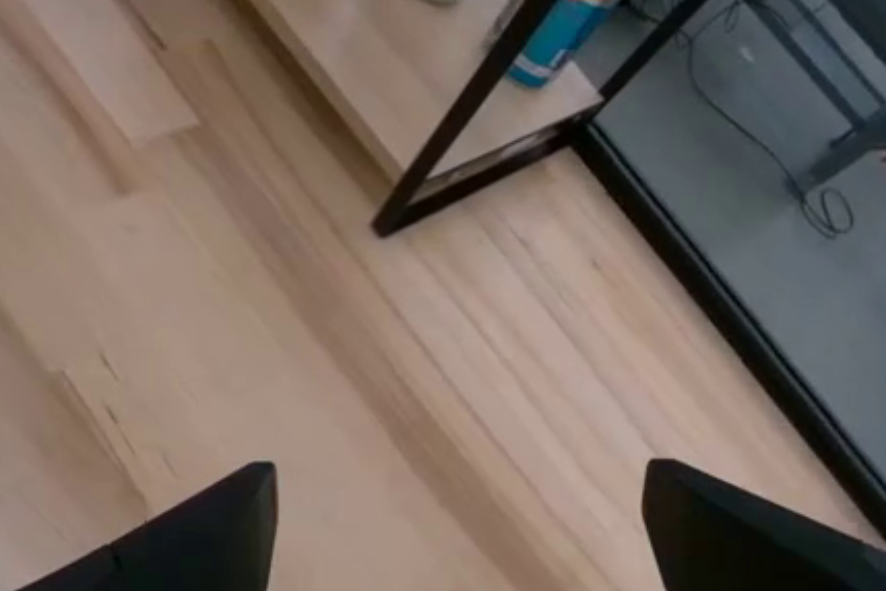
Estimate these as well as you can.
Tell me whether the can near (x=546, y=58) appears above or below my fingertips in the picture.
above
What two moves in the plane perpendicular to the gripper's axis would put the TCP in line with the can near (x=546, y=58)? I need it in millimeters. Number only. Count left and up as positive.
-75, 90
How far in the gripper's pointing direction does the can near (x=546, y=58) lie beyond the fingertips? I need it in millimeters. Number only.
347
